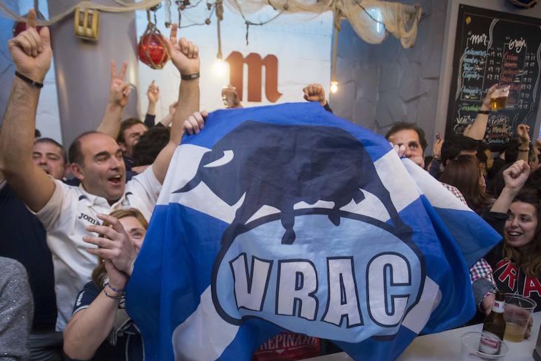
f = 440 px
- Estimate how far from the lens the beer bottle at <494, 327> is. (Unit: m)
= 1.183
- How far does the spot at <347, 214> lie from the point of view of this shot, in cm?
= 100.8
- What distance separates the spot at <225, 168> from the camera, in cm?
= 102.6
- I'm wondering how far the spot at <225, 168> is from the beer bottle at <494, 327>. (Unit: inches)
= 33.0
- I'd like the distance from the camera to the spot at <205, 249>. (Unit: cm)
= 96.9
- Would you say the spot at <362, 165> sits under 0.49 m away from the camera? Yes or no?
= No
